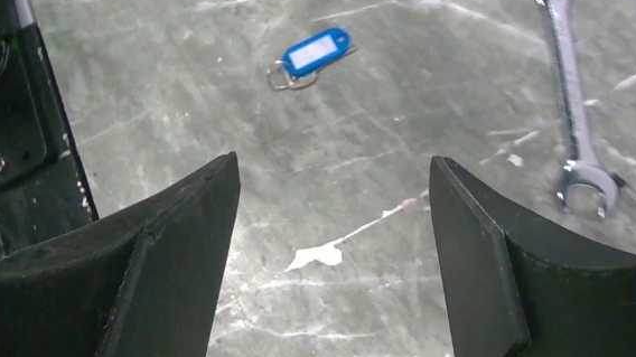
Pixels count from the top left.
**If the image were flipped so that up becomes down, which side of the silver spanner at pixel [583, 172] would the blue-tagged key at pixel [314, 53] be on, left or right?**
left

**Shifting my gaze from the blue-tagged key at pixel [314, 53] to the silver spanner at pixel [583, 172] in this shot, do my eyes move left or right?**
right

